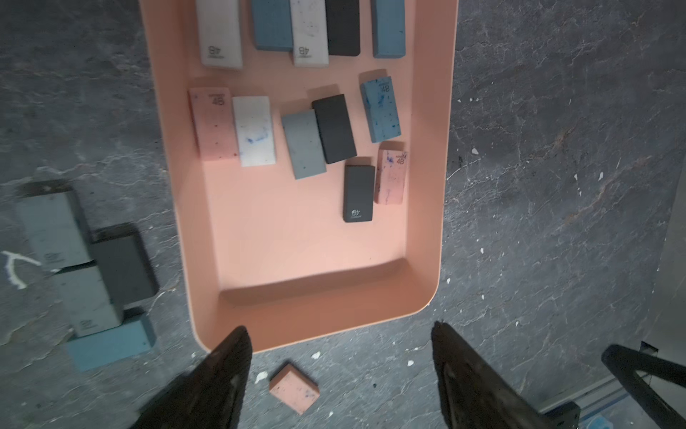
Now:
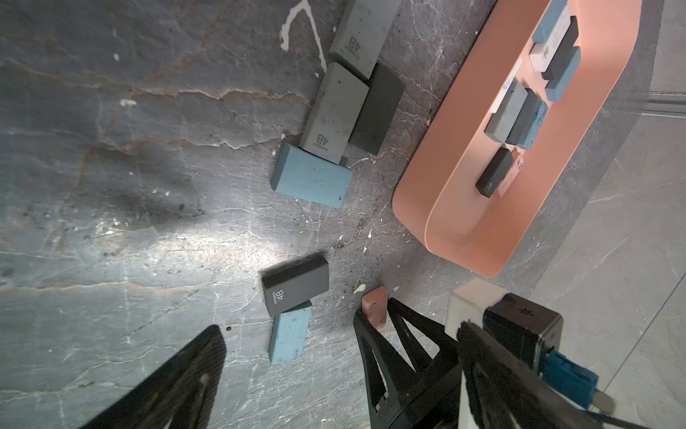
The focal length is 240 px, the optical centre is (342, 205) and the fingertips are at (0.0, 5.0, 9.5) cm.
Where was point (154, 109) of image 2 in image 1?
out of view
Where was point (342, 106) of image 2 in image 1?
[82, 294]
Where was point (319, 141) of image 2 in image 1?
[85, 325]
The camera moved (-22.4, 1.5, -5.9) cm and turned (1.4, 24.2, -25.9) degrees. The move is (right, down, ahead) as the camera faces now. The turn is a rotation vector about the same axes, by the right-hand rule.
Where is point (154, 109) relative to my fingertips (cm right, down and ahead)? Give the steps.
In image 1: out of view, so can't triangulate
Estimated depth ~ 9.7 cm
Right of the camera ~ -7.6 cm
Down from the camera ~ -3.6 cm
Offset = (right, down, depth) - fingertips = (-7.6, -3.6, 9.7) - (0.0, 5.0, 9.5) = (-7.6, -8.6, 0.2) cm
Between the fingers? no
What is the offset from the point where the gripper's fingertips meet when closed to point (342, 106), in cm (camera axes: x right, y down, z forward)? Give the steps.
In image 1: (82, 294)
Lens distortion: small
With the camera's turn undone = (82, 294) rotated by (-1.4, -24.2, 25.9) degrees = (-430, 98)
Disparity in x = -430 - 342 = -772 px
Pixels from centre = -430 - 342 = -772 px
Depth = (focal length * move right - pixels from centre * move ahead) / disparity = (240 * (-22.4) - (-772) * (-5.9)) / (-772) = (-5376 - 4554.8) / (-772) = -9930.8 / (-772) = 12.9 cm
Right of the camera ~ 0.0 cm
Down from the camera ~ -5.0 cm
Offset = (right, down, depth) - fingertips = (0.0, -5.0, 12.9) - (0.0, 5.0, 9.5) = (0.0, -10.0, 3.4) cm
Between the fingers? no
